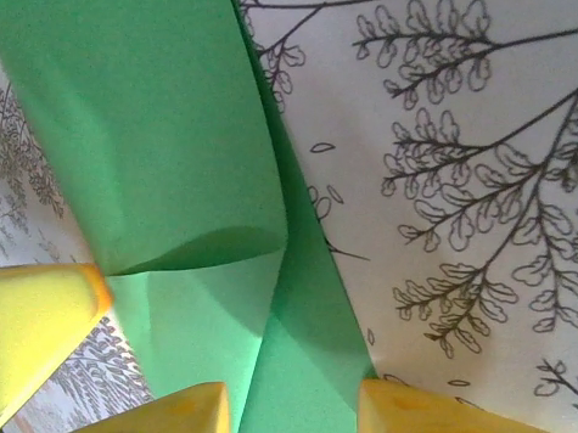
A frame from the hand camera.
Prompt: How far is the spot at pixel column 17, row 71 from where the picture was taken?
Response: 139 millimeters.

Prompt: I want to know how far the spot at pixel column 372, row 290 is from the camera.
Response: 82 millimeters.

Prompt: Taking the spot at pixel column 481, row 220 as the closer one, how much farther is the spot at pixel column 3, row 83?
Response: 90 millimeters.

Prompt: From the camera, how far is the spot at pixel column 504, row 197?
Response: 61 millimeters.

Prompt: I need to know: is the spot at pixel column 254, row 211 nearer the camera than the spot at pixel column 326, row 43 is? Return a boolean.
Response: False

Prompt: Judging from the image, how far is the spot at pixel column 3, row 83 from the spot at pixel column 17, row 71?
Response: 21 millimeters.

